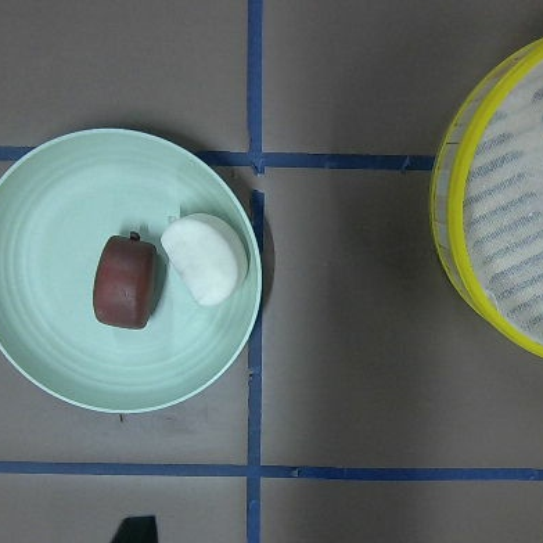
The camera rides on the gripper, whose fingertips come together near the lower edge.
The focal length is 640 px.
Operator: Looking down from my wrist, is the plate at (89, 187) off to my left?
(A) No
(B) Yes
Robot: B
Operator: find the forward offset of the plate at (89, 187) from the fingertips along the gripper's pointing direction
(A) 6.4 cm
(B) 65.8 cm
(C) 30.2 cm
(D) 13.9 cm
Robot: C
